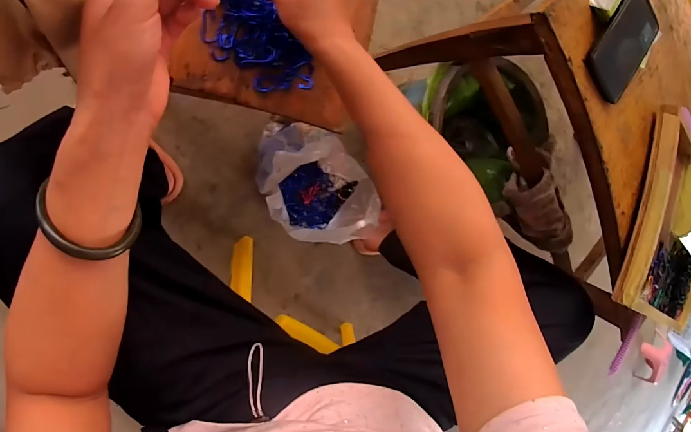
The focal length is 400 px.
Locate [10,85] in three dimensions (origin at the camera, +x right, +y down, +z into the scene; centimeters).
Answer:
(-22.0, -10.2, 18.8)

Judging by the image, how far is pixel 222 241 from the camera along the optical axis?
2.466ft

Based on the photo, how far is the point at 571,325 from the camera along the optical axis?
57.2 centimetres

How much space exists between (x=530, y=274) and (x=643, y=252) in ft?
0.717

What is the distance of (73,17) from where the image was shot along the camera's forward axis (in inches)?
6.77

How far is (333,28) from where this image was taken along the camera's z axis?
0.317 meters

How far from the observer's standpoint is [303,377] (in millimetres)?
387

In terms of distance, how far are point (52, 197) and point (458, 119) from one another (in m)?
0.726

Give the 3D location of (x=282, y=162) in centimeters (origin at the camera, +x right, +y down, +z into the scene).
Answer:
(-9.0, -7.9, 57.1)

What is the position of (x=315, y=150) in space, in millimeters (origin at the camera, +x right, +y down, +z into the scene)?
(-40, -93, 558)

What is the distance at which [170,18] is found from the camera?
224 mm

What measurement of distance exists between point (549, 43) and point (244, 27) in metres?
0.338

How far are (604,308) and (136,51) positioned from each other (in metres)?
0.725

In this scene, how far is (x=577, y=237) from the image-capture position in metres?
1.173

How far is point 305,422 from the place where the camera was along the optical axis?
33.8 centimetres

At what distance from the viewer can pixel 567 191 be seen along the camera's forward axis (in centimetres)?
115.0
